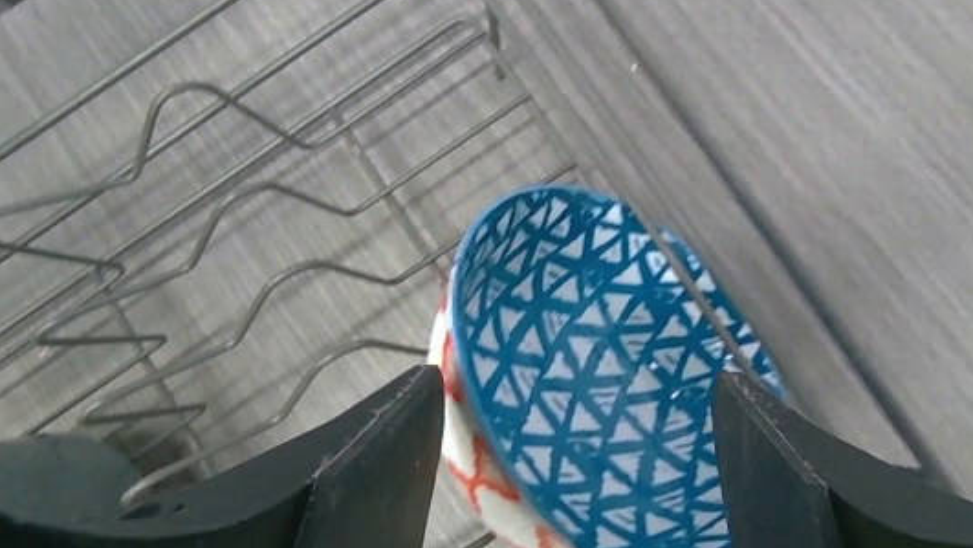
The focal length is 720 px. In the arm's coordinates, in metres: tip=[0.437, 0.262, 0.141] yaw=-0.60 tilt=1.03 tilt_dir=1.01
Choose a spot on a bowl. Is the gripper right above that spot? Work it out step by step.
Bowl: pixel (590, 358)
Going straight down, the gripper lands at: (595, 393)
Error right in the image ≈ -0.002 m
Error up in the image ≈ 0.012 m
Image right, in the arm's axes = (cos(yaw), sin(yaw)) = (cos(-0.60), sin(-0.60)) = (0.825, -0.565)
Image up, in the arm's axes = (-sin(yaw), cos(yaw)) = (0.565, 0.825)
Move = error right × image right + error up × image up = -0.002 × (0.825, -0.565) + 0.012 × (0.565, 0.825) = (0.005, 0.011) m
Goal = tip + move = (0.437, 0.262) + (0.005, 0.011) = (0.442, 0.273) m
Distance to move = √(0.005² + 0.011²) = 0.012 m
Lined up (within 0.02 m)? 0.012 < 0.02, so yes
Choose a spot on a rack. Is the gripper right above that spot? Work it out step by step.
Rack: pixel (341, 160)
Going straight down, the gripper lands at: (595, 393)
Error right in the image ≈ -0.104 m
Error up in the image ≈ 0.092 m
Image right, in the arm's axes = (cos(yaw), sin(yaw)) = (cos(-0.60), sin(-0.60)) = (0.825, -0.565)
Image up, in the arm's axes = (-sin(yaw), cos(yaw)) = (0.565, 0.825)
Move = error right × image right + error up × image up = -0.104 × (0.825, -0.565) + 0.092 × (0.565, 0.825) = (-0.034, 0.135) m
Goal = tip + move = (0.437, 0.262) + (-0.034, 0.135) = (0.403, 0.397) m
Distance to move = √((-0.034)² + 0.135²) = 0.139 m
Lined up (within 0.02 m)? 0.139 ≥ 0.02, so no
